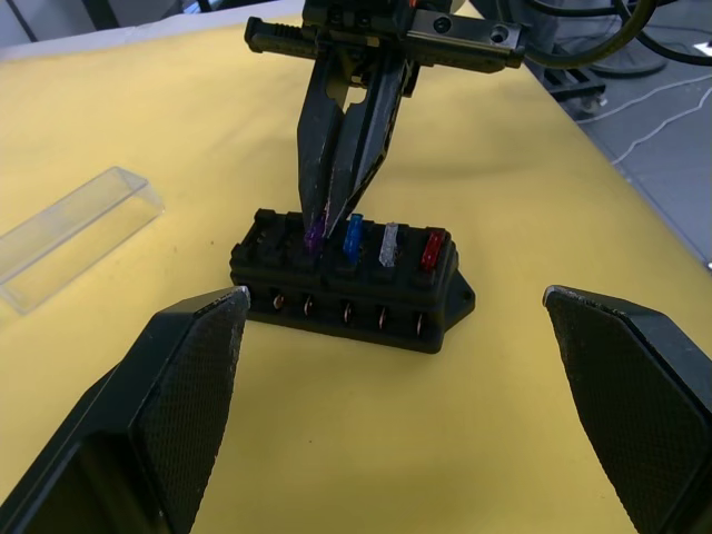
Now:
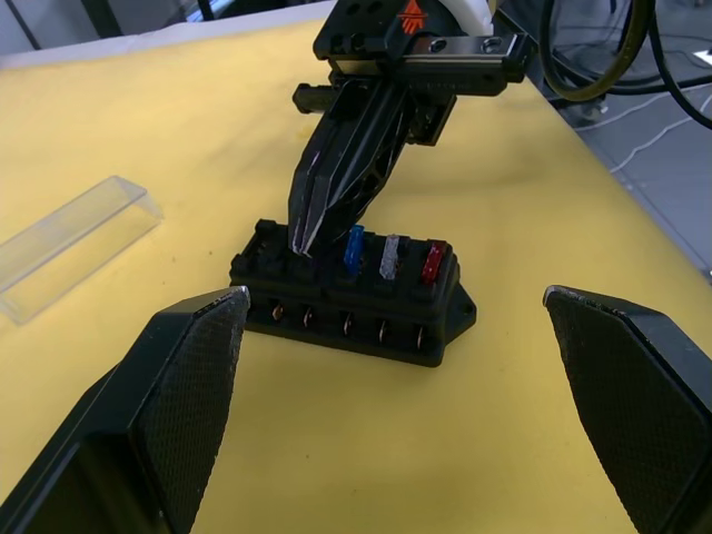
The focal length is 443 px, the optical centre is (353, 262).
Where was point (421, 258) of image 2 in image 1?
[420, 246]
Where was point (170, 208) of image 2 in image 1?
[171, 199]
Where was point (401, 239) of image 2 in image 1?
[400, 227]
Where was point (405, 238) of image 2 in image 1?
[404, 226]
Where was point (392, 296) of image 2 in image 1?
[392, 283]
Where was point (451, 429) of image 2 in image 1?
[450, 414]
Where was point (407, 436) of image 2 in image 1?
[407, 421]
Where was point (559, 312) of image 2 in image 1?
on the gripper
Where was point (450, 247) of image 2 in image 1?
[448, 235]
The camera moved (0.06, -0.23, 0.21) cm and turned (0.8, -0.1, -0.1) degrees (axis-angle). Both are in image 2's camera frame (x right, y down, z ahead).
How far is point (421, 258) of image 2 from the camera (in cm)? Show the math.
Match in image 1: (420, 246)
Lens distortion: small
Without the rotation = (420, 246) rotated by (-0.8, 0.1, 0.1) degrees = (421, 252)
Shift in y = 252 - 258 = -6 px, too small to triangulate
Depth by eye ≈ 16.4 cm
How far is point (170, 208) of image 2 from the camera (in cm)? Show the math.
Match in image 1: (171, 199)
Lens distortion: small
Without the rotation = (171, 199) rotated by (-0.8, 0.1, 0.1) degrees = (172, 205)
Shift in y = 205 - 208 = -3 px, too small to triangulate
Depth by eye ≈ 27.5 cm
